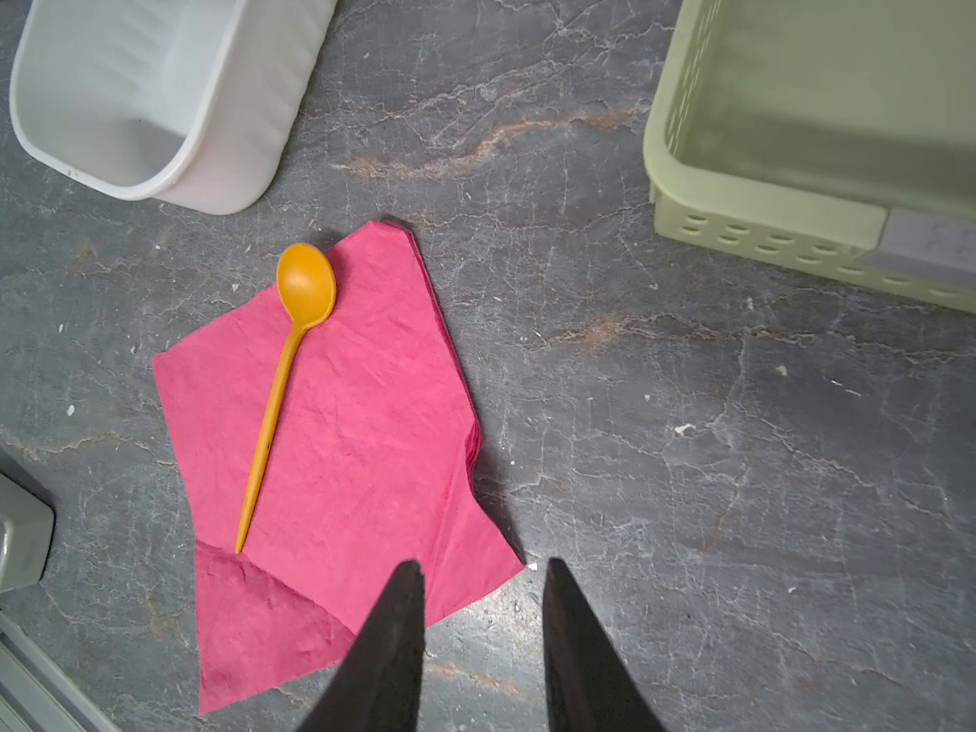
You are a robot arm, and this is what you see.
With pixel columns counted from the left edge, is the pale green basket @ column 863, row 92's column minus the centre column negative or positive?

Positive

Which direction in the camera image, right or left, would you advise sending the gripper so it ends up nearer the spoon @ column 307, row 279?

Left

